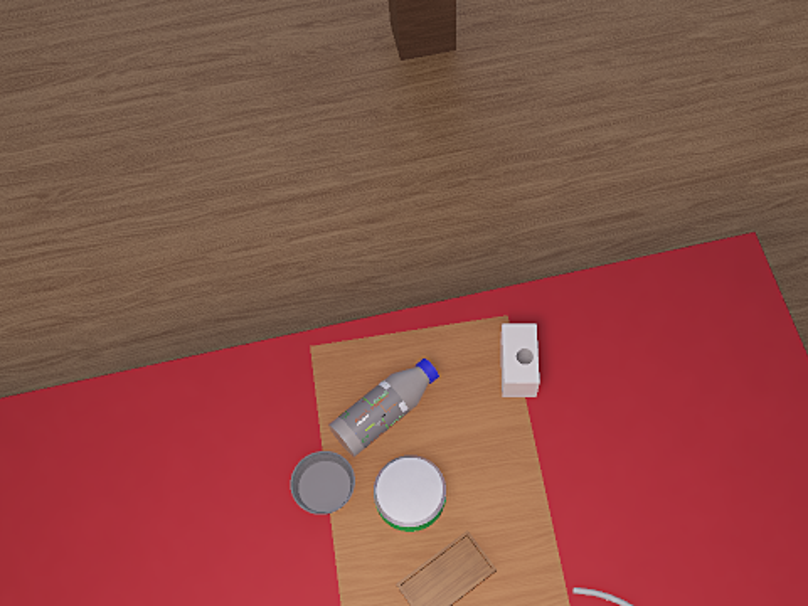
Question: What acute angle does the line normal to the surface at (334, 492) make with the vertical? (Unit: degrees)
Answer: 0

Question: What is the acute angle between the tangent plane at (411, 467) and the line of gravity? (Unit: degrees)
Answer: 88

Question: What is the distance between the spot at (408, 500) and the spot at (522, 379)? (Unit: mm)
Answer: 198

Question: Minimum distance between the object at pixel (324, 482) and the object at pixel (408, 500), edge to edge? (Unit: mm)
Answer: 23

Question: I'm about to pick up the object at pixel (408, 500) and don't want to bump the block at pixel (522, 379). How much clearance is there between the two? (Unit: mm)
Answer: 125

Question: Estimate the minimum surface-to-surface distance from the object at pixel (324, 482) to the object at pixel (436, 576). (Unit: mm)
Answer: 108

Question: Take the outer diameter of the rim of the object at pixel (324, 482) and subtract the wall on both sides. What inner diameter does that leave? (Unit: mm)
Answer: 71

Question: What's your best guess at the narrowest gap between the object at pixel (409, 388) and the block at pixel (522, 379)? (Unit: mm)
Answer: 79

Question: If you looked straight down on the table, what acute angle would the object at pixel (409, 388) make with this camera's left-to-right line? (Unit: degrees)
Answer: 40

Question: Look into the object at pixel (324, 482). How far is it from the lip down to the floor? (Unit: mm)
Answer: 19

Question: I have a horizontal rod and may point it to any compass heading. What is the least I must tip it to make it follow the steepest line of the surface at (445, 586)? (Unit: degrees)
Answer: 0

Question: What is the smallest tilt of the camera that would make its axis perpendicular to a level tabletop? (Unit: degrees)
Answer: 25

